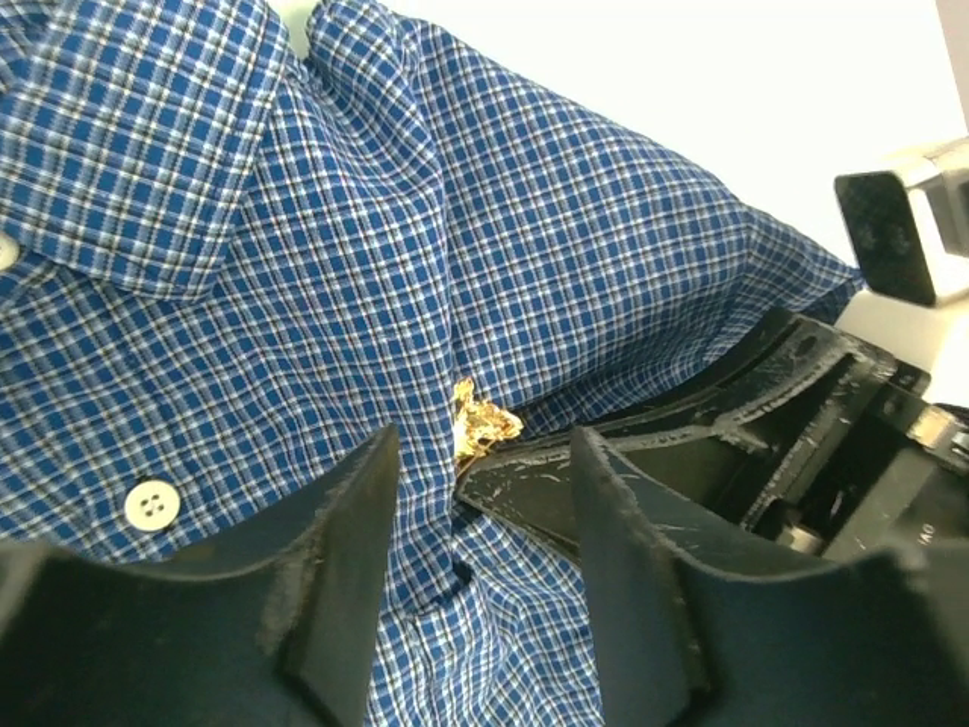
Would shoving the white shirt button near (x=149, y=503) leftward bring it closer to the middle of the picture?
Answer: No
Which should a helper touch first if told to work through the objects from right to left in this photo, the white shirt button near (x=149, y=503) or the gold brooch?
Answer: The gold brooch
